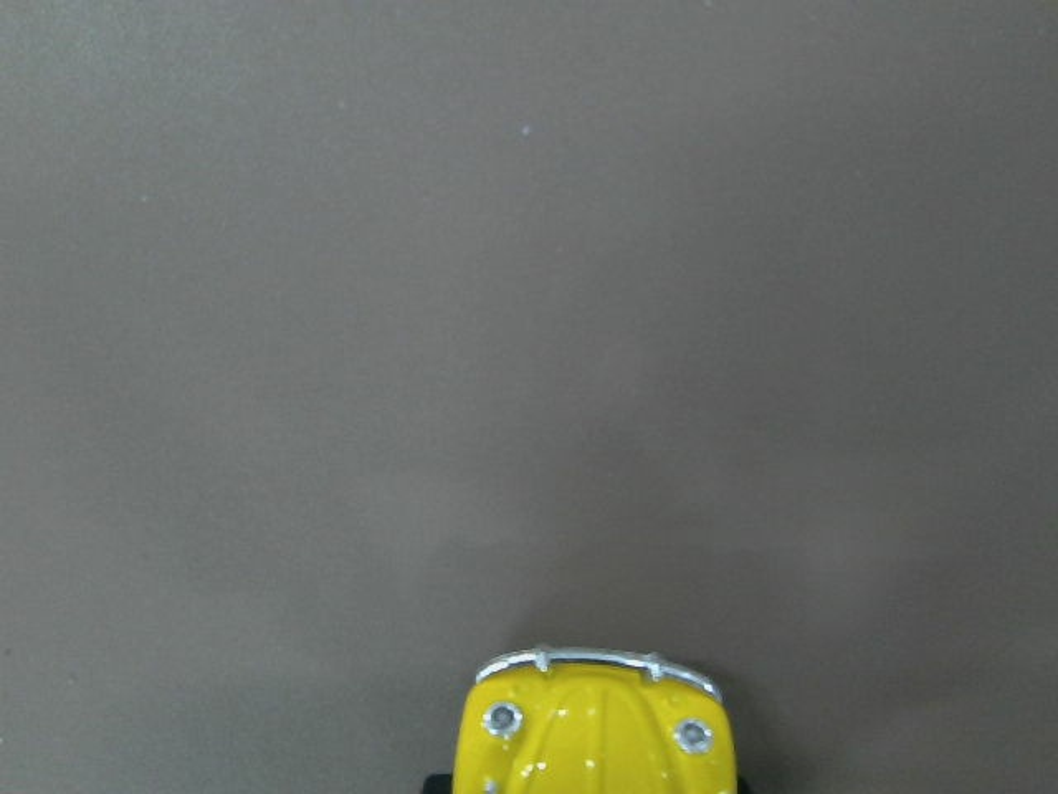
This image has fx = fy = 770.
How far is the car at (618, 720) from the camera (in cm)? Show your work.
Real span ≈ 4.5 cm
Opposite edges: (462, 720), (728, 720)
Apparent span = 728 − 462 = 266 px
Distance = focal length × real span ÷ apparent span = 770 × 4.5 ÷ 266 = 13.0 cm
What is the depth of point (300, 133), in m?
0.147
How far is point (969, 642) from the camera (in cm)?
14.7
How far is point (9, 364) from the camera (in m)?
0.158
